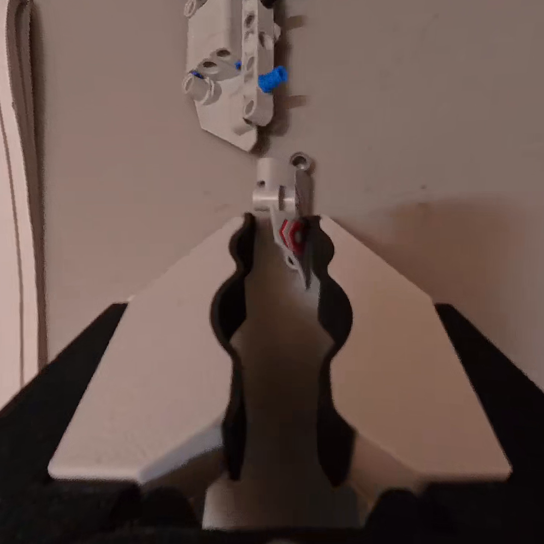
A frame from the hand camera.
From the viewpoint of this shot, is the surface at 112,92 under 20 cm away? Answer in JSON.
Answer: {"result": true}
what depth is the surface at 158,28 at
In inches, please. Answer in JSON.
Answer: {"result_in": 6.7}
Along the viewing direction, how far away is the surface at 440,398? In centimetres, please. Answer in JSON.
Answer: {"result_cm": 7.4}
